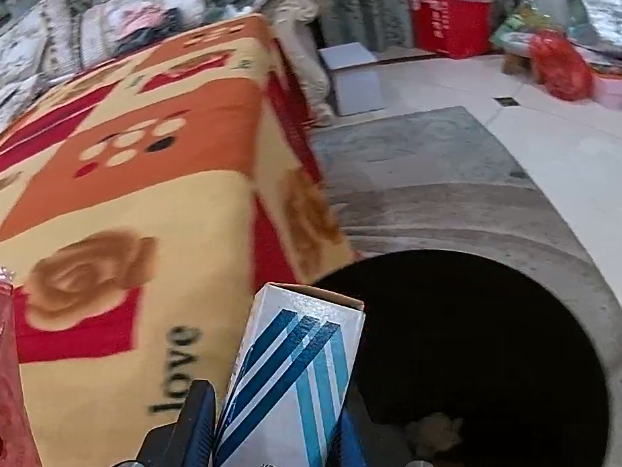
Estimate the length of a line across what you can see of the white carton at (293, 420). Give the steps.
Physical size ≈ 2.9 cm
Opposite edges: (225, 402), (333, 432)
Size in the image = √((333 - 225)² + (432 - 402)²) = 112 px
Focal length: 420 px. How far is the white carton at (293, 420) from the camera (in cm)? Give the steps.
Depth = focal length · physical size / size in the image = 420 · 2.9 / 112 = 10.9 cm
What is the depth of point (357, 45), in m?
1.41
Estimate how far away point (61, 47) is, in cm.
152.4
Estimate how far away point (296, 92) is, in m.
1.09
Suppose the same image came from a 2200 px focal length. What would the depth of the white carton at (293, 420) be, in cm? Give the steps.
Depth = focal length · physical size / size in the image = 2200 · 2.9 / 112 = 57.0 cm
